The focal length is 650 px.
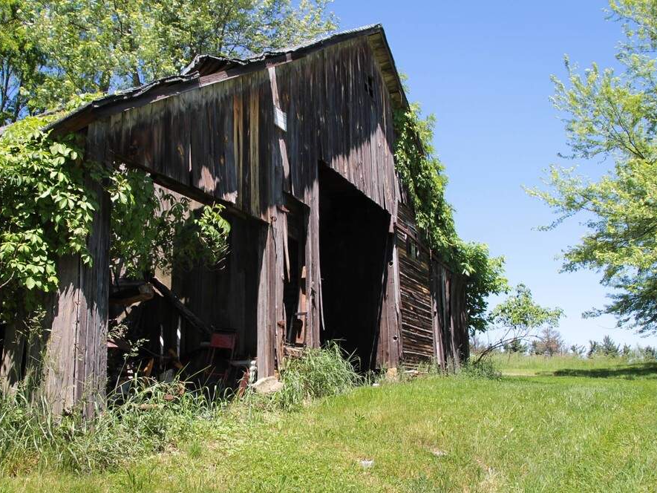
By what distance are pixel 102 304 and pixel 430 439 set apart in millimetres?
3660

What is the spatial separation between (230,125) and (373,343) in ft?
22.1

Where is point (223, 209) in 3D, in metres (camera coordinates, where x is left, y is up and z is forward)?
(1.34, 0.48, 8.25)

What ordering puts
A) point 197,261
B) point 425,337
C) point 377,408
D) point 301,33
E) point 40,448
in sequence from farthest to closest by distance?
point 301,33, point 425,337, point 197,261, point 377,408, point 40,448

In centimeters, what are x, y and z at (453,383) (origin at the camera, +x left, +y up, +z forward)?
(-220, -240, 1150)

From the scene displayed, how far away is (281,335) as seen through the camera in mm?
9275

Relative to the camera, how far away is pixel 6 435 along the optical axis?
540 centimetres

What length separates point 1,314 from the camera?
616 centimetres

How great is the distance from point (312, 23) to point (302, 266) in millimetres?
16074

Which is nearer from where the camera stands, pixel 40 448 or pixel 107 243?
pixel 40 448

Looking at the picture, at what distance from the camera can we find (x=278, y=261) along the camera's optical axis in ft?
30.8

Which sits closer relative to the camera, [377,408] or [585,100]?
[377,408]

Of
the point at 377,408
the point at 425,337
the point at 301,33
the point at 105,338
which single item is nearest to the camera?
the point at 105,338

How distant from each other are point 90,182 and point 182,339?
4338mm

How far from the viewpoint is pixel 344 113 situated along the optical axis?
1229 centimetres

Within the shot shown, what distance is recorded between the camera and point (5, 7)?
19.8 m

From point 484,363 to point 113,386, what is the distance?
1177 cm

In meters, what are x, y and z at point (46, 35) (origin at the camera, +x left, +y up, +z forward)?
(8.66, 6.48, 19.79)

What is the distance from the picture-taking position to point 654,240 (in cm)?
2219

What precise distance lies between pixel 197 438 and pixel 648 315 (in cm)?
2203

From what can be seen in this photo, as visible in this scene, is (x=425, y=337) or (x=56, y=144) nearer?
(x=56, y=144)

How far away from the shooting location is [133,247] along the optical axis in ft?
23.8

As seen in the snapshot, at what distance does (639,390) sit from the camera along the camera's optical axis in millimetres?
11802
